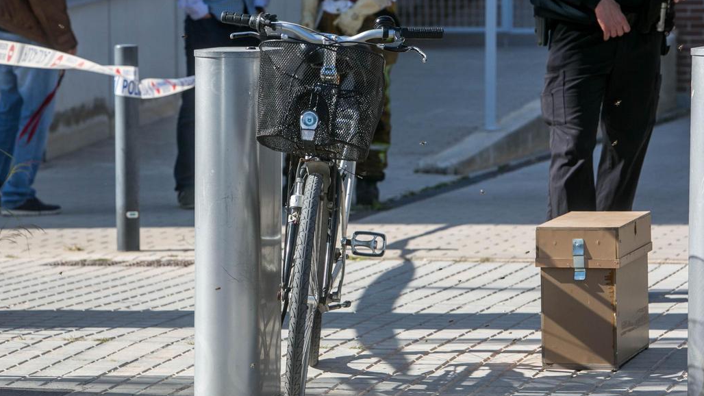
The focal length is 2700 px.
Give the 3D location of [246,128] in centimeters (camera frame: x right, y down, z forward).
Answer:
(-34, -22, 871)

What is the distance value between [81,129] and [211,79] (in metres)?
14.6

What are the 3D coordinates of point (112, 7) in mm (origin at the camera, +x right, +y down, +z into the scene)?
(-2091, -1667, 23596)

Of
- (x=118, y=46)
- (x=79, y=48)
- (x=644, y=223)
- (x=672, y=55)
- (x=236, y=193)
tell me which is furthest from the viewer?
(x=672, y=55)

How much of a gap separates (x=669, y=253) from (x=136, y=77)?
302cm

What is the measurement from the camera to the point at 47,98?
17549 millimetres

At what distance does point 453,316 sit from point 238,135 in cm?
332

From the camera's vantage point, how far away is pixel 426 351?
1055 cm

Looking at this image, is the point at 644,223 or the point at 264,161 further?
the point at 644,223

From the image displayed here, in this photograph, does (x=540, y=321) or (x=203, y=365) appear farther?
(x=540, y=321)

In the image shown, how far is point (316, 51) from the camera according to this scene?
8454 millimetres

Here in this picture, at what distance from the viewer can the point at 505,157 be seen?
73.8 feet

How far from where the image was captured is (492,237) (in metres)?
15.6

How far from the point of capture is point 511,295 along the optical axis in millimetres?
12627

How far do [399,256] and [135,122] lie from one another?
65.8 inches

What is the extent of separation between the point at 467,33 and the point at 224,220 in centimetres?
2557

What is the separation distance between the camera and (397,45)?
897 centimetres

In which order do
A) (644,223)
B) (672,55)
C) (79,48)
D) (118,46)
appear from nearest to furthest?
(644,223) < (118,46) < (79,48) < (672,55)

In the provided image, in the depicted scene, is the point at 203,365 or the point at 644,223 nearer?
the point at 203,365

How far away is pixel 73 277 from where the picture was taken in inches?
548

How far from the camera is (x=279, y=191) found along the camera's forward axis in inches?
359

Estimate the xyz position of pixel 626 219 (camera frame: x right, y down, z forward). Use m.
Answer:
(1.04, 0.08, 10.23)

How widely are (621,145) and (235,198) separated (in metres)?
3.70
